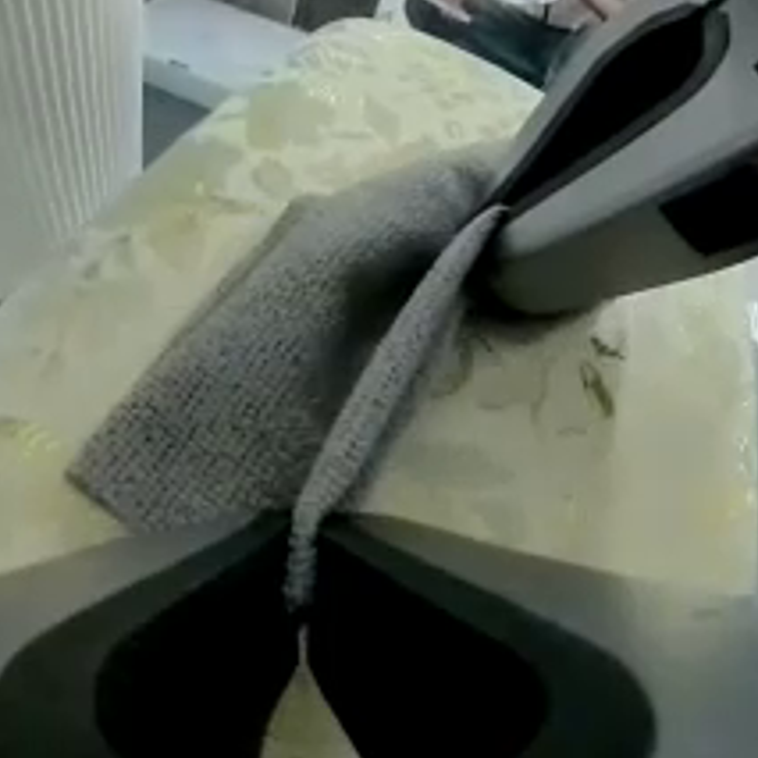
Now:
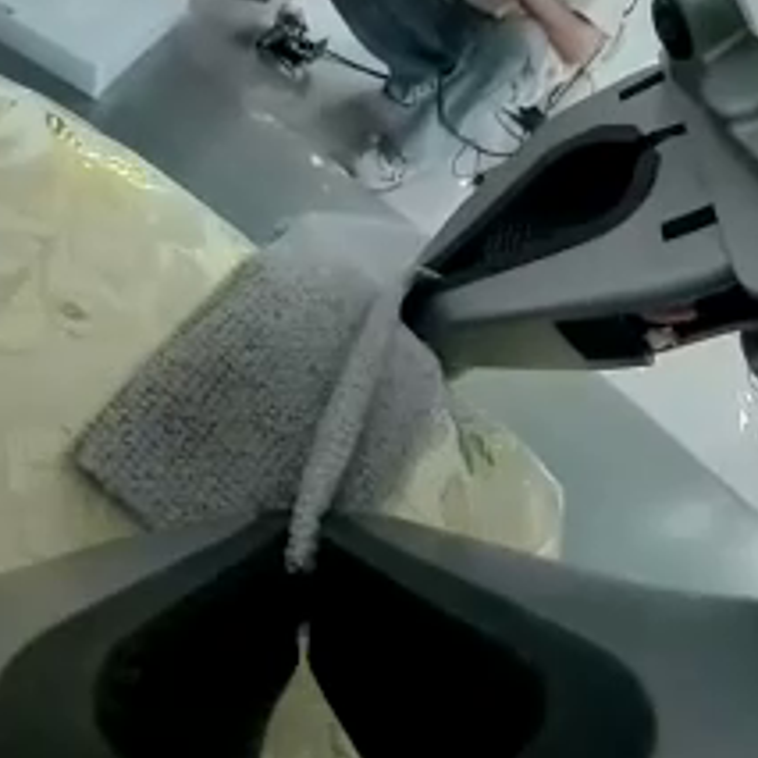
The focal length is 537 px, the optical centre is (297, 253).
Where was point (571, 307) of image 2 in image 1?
moved
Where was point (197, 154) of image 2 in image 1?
hidden
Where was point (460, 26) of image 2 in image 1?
[542, 45]
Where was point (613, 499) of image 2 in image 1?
out of view
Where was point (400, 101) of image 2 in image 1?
hidden
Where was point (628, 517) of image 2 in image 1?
out of view
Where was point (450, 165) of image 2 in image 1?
hidden
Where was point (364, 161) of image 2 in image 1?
hidden
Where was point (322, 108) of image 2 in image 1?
hidden
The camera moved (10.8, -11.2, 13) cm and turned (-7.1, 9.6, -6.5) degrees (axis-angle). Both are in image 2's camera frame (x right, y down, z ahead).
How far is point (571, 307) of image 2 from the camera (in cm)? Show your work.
In image 1: it moved, so can't triangulate
Depth ≈ 12.1 cm
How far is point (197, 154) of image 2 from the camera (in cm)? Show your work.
In image 1: hidden, so can't triangulate
Depth ≈ 73.2 cm
